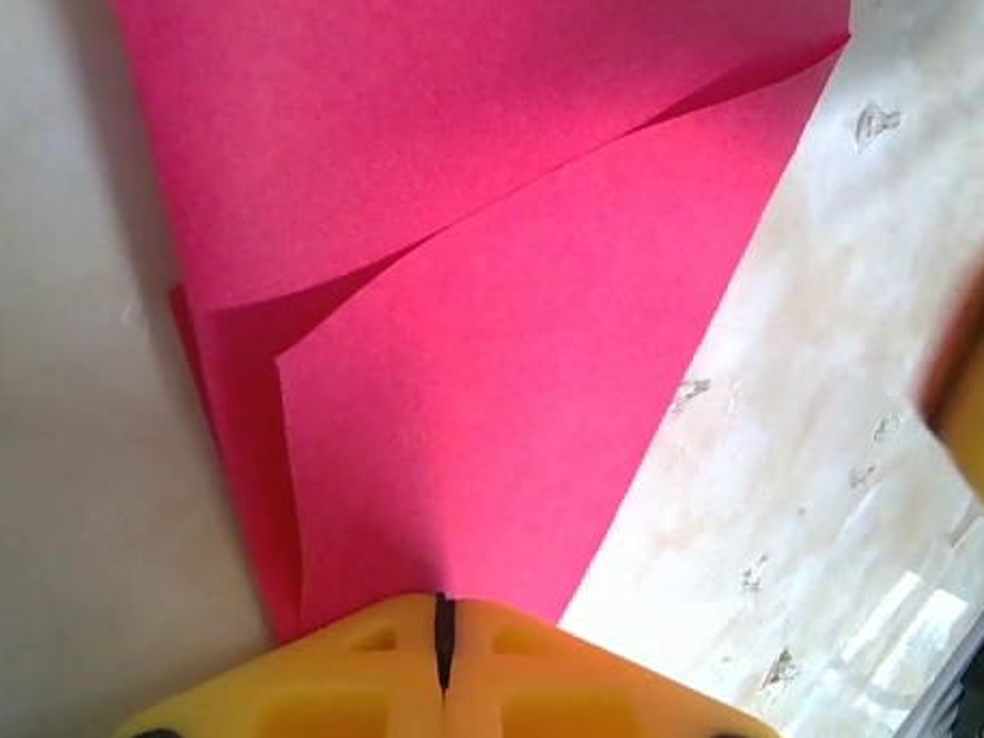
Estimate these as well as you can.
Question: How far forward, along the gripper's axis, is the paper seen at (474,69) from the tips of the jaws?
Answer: 0.6 centimeters.

